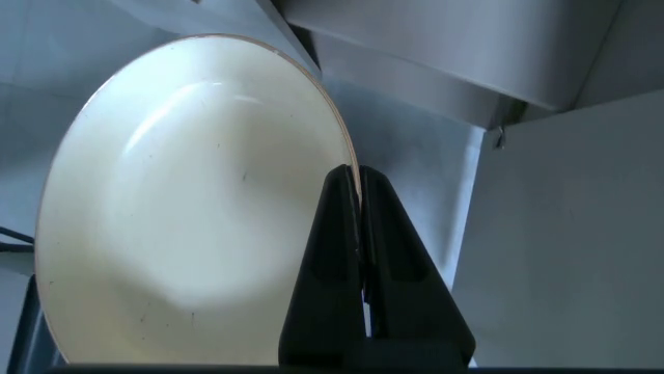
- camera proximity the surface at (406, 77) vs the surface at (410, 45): The surface at (410, 45)
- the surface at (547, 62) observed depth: 0.404 m
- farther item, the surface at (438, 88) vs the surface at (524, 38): The surface at (438, 88)
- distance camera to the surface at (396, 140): 0.826 m
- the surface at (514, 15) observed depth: 0.399 m
